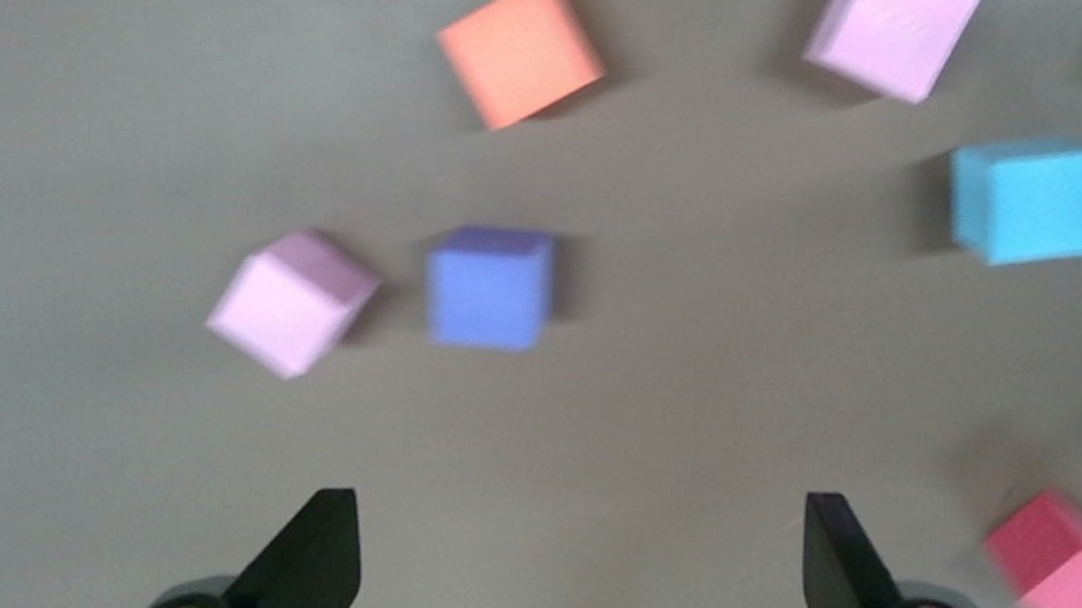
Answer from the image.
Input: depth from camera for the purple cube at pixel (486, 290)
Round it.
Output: roughly 18 in
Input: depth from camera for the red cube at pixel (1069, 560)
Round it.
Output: roughly 19 in
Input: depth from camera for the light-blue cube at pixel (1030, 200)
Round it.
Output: roughly 17 in
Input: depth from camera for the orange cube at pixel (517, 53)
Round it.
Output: roughly 16 in
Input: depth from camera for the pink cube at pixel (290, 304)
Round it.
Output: roughly 18 in
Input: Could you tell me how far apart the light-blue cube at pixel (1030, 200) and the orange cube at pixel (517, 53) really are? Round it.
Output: roughly 12 in
